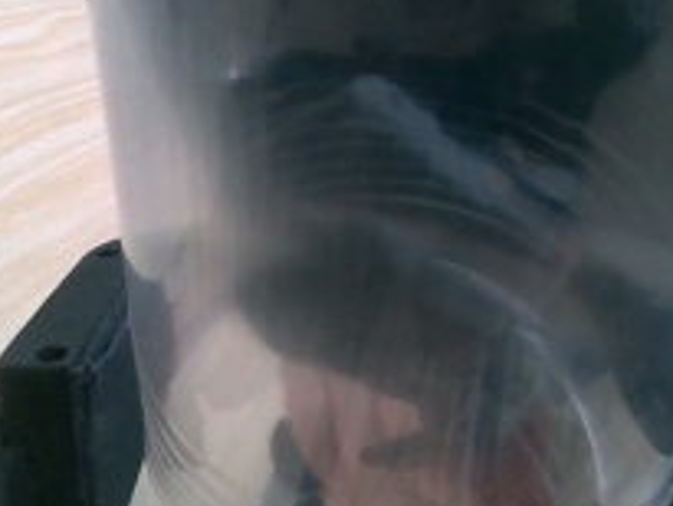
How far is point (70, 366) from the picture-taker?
0.07 meters

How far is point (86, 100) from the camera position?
0.39m

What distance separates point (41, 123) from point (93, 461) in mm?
307

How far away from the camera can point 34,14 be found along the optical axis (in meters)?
0.38

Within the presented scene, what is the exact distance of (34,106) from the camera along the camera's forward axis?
34.5cm

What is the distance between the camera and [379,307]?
6.6 centimetres

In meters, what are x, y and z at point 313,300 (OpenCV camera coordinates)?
(-0.002, 0.004, 0.067)

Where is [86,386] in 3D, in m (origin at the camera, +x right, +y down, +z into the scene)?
(-0.026, 0.014, 0.072)

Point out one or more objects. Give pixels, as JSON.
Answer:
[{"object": "cup", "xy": [412, 221]}]

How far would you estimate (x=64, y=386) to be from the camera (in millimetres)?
71

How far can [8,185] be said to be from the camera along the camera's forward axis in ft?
0.99

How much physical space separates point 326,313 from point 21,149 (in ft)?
0.97

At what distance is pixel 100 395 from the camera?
0.245ft
